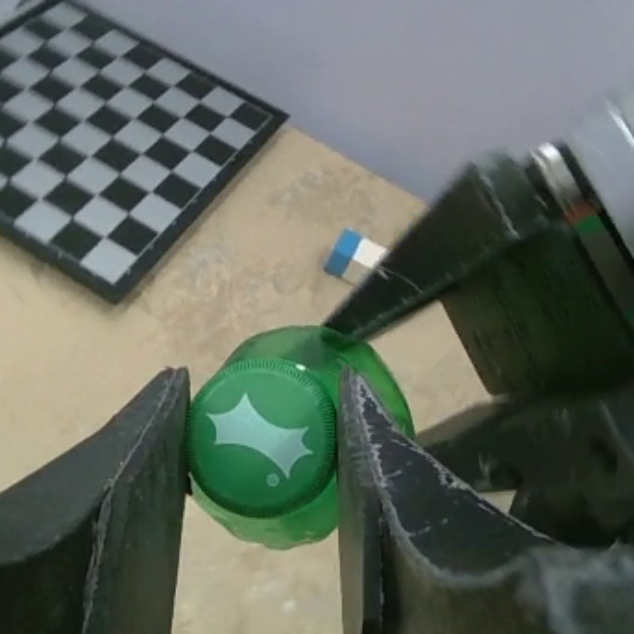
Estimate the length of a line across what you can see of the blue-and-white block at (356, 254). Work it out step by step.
Physical size: about 4.3 cm
Edge pixels: (346, 277), (365, 237)
Apparent size = sqrt((365 - 346)^2 + (277 - 237)^2) = 44 px
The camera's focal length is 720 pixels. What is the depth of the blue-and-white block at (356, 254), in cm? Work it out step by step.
Distance = focal length * physical size / apparent size = 720 * 4.3 / 44 = 70.4 cm
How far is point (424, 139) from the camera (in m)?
0.771
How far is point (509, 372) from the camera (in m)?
0.217
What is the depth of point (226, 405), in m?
0.133
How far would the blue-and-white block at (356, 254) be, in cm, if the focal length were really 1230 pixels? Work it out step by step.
Distance = focal length * physical size / apparent size = 1230 * 4.3 / 44 = 120.2 cm
